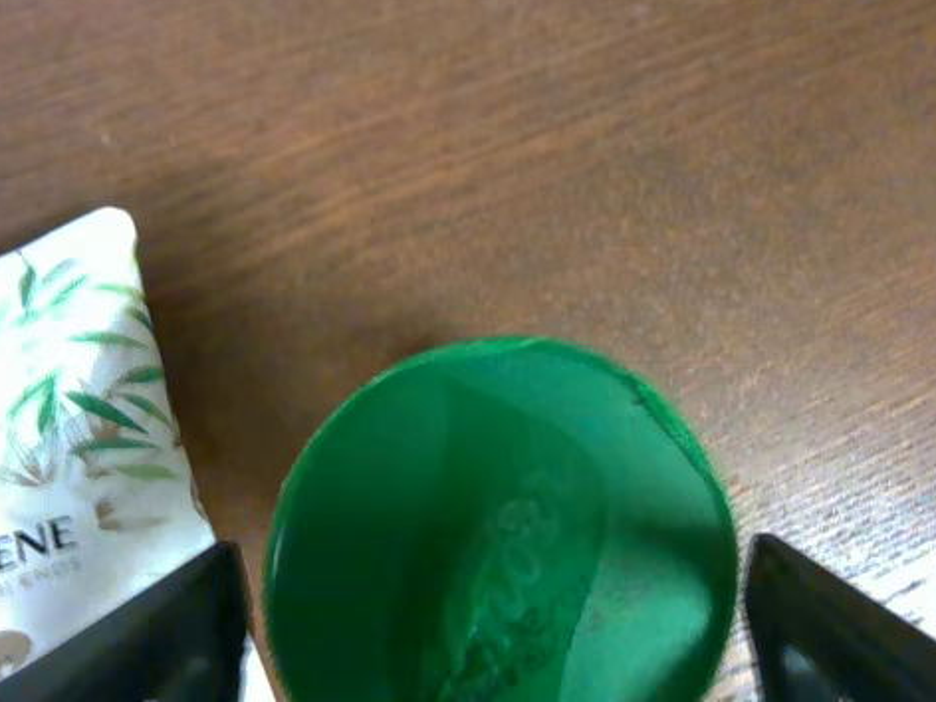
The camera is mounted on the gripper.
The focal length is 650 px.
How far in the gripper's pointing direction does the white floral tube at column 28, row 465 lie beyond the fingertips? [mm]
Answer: 30
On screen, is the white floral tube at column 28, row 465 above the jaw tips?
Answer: yes
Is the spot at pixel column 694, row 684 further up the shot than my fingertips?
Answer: no
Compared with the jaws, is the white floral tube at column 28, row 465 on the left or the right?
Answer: left
